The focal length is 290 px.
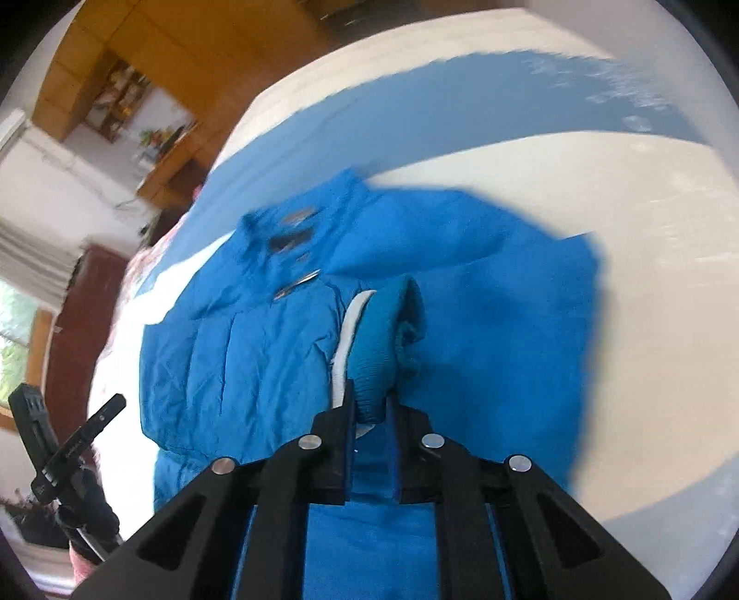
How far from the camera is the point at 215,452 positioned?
210mm

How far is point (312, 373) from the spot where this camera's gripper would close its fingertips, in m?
0.067

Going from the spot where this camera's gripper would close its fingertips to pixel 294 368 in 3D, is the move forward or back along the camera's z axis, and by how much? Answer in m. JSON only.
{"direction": "forward", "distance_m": 0.064}

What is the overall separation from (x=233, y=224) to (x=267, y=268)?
0.603ft

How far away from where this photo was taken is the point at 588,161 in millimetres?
189

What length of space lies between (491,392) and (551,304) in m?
0.061

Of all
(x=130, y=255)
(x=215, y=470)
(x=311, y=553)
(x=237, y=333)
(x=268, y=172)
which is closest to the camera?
(x=215, y=470)

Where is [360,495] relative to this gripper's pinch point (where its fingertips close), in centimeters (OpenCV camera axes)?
(-0.8, 8.4, 3.2)

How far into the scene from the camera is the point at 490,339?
0.158m

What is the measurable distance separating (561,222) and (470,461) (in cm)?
21.2

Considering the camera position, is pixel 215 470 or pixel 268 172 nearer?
pixel 215 470

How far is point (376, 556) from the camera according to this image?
0.460 feet

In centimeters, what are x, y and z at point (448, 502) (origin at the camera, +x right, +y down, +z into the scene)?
(1.8, 4.4, 5.4)

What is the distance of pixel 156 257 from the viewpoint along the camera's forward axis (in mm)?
1439

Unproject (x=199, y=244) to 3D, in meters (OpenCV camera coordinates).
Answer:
(-0.311, -0.126, 0.437)

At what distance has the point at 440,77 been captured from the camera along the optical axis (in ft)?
1.066

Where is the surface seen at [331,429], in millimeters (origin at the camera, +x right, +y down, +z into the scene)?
(-13, 38, 88)

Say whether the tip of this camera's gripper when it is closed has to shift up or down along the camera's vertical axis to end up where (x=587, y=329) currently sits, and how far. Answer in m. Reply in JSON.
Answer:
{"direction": "up", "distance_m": 0.028}

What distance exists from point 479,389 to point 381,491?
9.0 cm

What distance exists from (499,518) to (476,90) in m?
0.443

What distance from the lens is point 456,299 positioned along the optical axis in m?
0.179

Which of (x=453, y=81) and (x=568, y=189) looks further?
(x=453, y=81)

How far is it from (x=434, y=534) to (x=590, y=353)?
159 mm

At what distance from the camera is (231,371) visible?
0.225 meters

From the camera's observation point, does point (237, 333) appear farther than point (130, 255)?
No

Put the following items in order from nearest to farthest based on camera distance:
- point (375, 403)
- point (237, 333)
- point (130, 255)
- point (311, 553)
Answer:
point (375, 403) < point (311, 553) < point (237, 333) < point (130, 255)

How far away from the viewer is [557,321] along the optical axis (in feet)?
0.438
